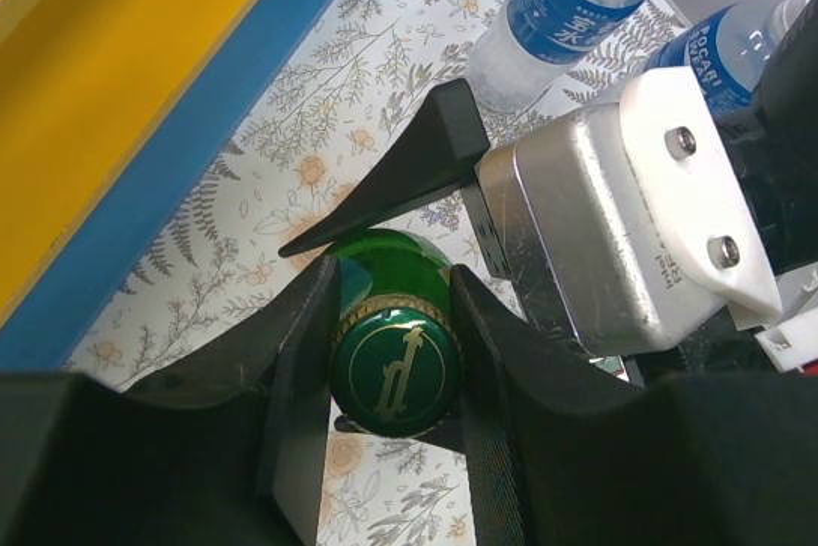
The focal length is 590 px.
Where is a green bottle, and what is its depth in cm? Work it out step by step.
Position in the image: (397, 363)
Edges: (336, 333), (451, 333)
Size in the image = 451 - 336 = 115 px
True size ≈ 2.2 cm
Distance from the camera = focal length * true size / size in the image = 590 * 2.2 / 115 = 11.3 cm
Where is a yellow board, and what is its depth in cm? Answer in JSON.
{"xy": [29, 145], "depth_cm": 26.4}
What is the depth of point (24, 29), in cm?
27.3
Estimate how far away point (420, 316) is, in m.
0.112
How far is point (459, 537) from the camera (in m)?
0.404
